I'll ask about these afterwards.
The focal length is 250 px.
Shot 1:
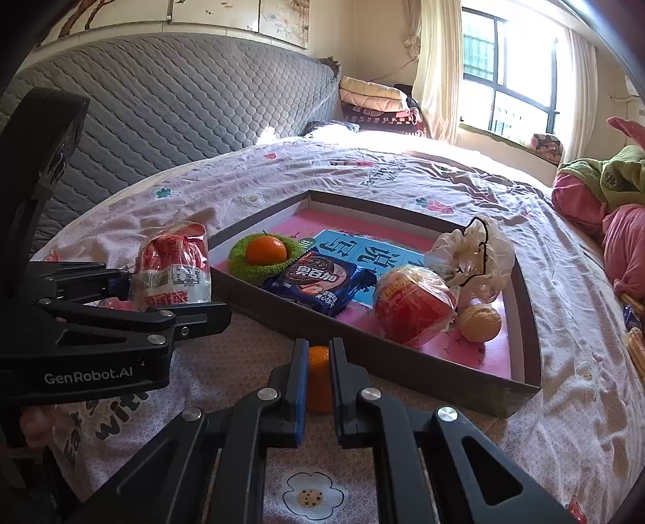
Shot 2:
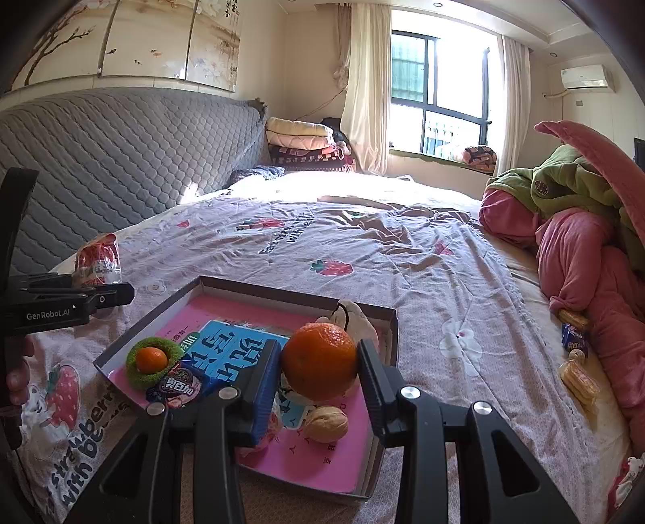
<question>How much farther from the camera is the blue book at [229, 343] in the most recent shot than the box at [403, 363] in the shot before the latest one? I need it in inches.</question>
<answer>5.8 in</answer>
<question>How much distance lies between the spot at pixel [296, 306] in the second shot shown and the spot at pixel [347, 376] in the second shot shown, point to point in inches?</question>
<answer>approx. 9.3 in</answer>
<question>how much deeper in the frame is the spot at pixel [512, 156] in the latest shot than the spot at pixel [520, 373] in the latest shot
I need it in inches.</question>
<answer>approx. 64.7 in</answer>
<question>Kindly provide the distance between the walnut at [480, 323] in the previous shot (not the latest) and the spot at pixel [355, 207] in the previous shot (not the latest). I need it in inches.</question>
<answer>approx. 9.7 in</answer>
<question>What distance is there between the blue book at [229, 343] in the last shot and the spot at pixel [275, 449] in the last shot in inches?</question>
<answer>approx. 5.9 in</answer>
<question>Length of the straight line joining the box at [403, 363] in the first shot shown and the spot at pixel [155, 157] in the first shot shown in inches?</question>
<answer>approx. 32.4 in</answer>
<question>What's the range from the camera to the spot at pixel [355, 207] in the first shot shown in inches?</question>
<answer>approx. 13.5 in</answer>
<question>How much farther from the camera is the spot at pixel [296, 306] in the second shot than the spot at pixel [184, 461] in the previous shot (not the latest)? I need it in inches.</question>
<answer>11.6 in</answer>
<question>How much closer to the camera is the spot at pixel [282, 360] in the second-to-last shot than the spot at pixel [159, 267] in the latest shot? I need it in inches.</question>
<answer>10.1 in</answer>
